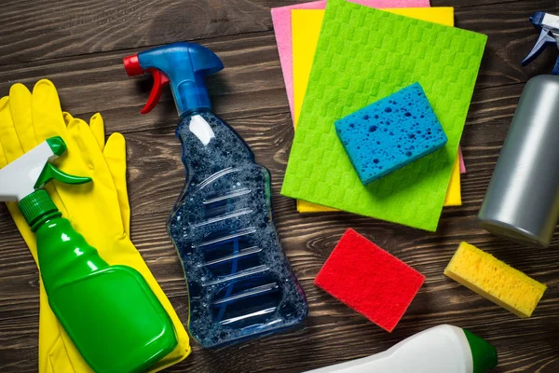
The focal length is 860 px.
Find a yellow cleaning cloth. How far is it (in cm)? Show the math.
Position in the image: (305, 62)
Edge pixels: (301, 9), (446, 205)
Apparent size = √((446 − 301)² + (205 − 9)²) = 244 px
Physical size ≈ 23.0 cm
Distance = focal length × physical size ÷ apparent size = 860 × 23.0 ÷ 244 = 81.1 cm
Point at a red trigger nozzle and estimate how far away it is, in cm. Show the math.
Position in the image: (155, 89)
Edge pixels: (148, 112), (159, 71)
Apparent size = √((159 − 148)² + (112 − 71)²) = 42 px
Physical size ≈ 3.8 cm
Distance = focal length × physical size ÷ apparent size = 860 × 3.8 ÷ 42 = 77.8 cm
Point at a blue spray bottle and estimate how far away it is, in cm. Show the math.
Position in the image: (222, 211)
Edge pixels: (174, 43), (255, 334)
Apparent size = √((255 − 174)² + (334 − 43)²) = 302 px
Physical size ≈ 27.6 cm
Distance = focal length × physical size ÷ apparent size = 860 × 27.6 ÷ 302 = 78.6 cm
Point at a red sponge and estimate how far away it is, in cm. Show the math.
Position in the image: (369, 280)
Edge pixels: (330, 255), (408, 305)
Apparent size = √((408 − 330)² + (305 − 255)²) = 93 px
Physical size ≈ 8.5 cm
Distance = focal length × physical size ÷ apparent size = 860 × 8.5 ÷ 93 = 78.6 cm
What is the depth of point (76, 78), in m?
0.80
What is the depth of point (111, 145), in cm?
79.6
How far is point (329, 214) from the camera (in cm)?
80.9
